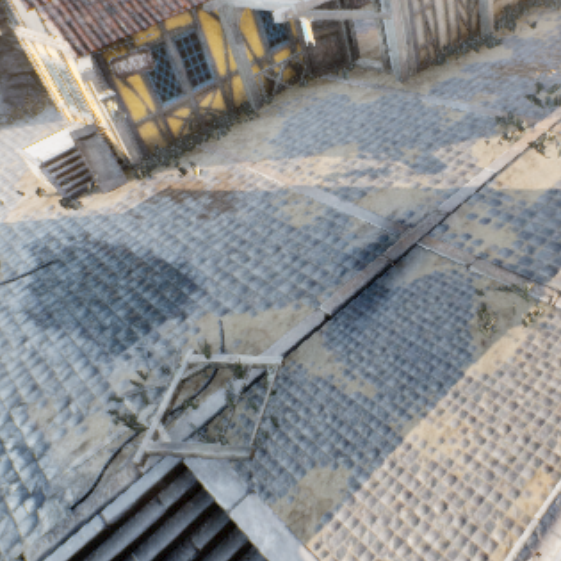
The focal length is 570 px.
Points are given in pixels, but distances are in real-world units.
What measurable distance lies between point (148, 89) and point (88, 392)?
7467mm

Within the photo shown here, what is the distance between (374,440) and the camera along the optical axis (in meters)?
6.87

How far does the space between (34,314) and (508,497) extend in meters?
8.45

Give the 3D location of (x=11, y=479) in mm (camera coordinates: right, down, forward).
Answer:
(-3393, 2541, 8157)

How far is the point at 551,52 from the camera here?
12.9 metres

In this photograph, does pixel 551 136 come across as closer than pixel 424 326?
No

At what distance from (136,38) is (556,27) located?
34.8 ft

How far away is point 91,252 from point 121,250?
27.0 inches

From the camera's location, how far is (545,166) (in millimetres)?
9705

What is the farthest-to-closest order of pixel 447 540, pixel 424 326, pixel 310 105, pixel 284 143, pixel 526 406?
pixel 310 105 → pixel 284 143 → pixel 424 326 → pixel 526 406 → pixel 447 540

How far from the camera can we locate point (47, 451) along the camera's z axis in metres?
8.33

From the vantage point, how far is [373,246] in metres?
9.47

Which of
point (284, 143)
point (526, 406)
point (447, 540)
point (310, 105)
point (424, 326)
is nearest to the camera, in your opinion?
point (447, 540)

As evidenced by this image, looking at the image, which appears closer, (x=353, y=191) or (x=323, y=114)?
(x=353, y=191)

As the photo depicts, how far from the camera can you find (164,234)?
11.6 meters

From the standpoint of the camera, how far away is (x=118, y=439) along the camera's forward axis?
810 cm

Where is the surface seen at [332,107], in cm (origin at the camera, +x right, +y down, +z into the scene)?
(134, -432, 1386)

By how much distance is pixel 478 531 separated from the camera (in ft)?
18.9

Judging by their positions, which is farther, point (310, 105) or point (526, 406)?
point (310, 105)

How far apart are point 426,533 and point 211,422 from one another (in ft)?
10.4

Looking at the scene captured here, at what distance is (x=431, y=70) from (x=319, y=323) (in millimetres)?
8827

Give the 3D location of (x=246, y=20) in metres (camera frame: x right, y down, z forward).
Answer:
(-0.78, -6.51, 14.05)

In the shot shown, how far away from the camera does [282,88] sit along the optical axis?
15399mm
